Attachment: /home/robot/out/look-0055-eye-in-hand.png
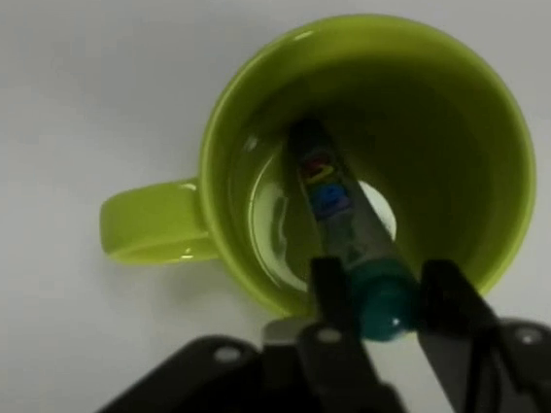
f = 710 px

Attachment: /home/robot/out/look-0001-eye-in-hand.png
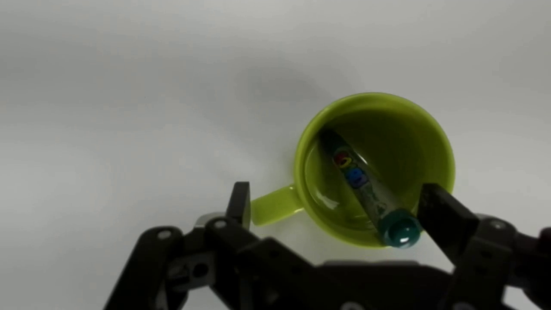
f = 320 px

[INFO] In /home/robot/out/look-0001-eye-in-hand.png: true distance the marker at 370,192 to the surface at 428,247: 121 millimeters
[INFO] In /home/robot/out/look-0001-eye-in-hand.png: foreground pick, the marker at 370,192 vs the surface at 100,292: the marker at 370,192
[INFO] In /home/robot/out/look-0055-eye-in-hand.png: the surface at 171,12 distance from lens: 292 millimeters
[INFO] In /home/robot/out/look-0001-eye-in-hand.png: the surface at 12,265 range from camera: 287 millimeters
